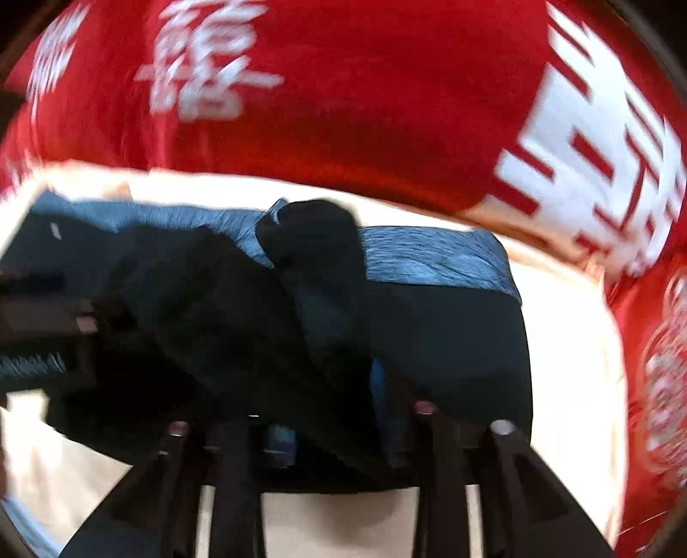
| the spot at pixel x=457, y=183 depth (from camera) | 20 cm. |
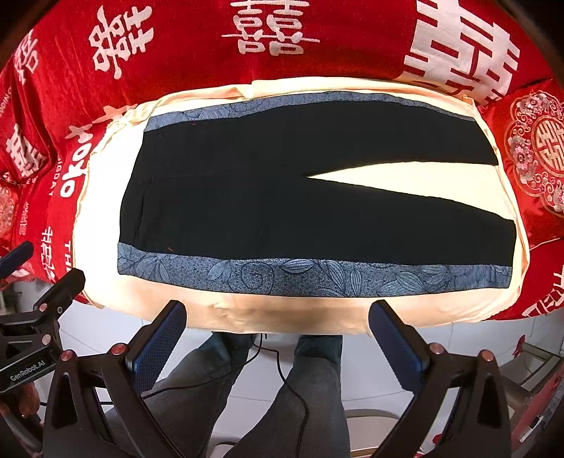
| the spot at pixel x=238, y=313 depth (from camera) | 36 cm. |
